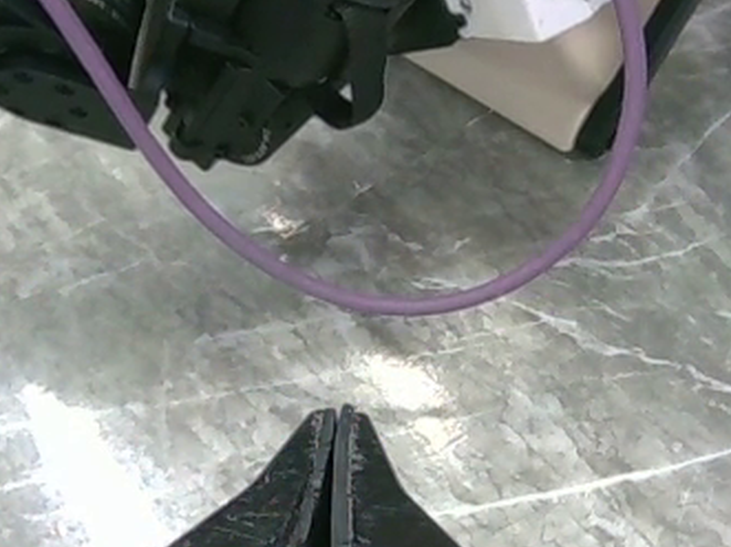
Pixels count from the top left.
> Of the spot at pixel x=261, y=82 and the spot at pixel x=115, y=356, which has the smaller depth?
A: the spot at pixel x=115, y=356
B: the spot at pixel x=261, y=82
B
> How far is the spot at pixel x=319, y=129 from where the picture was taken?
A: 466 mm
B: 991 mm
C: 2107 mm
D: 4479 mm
A
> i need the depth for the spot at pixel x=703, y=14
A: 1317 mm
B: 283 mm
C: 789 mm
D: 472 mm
D
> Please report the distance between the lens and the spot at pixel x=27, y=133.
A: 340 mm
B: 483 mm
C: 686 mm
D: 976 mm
B
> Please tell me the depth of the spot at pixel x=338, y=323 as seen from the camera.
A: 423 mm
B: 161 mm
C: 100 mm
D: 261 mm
A
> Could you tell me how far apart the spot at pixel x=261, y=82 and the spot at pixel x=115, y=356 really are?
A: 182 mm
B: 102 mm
A
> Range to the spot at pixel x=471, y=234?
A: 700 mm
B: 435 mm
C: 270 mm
B
